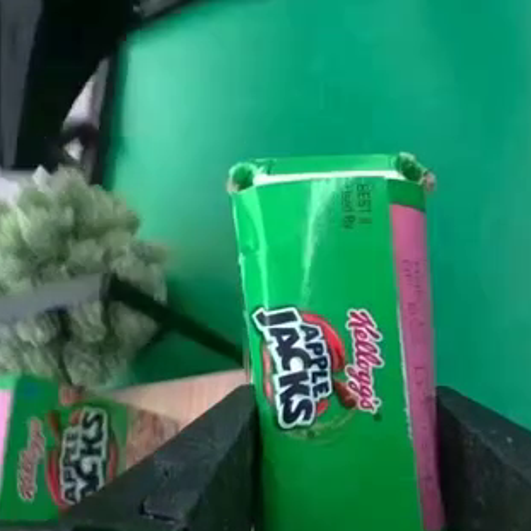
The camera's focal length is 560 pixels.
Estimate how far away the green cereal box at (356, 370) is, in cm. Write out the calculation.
Actual span ≈ 3.0 cm
Edge pixels: (253, 377), (432, 366)
Span in pixels = sqrt((432 - 253)^2 + (377 - 366)^2) = 179 px
Distance from the camera = focal length * actual span / span in pixels = 560 * 3.0 / 179 = 9.4 cm
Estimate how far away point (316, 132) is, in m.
0.44
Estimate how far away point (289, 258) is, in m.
0.09
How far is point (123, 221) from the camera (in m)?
0.36
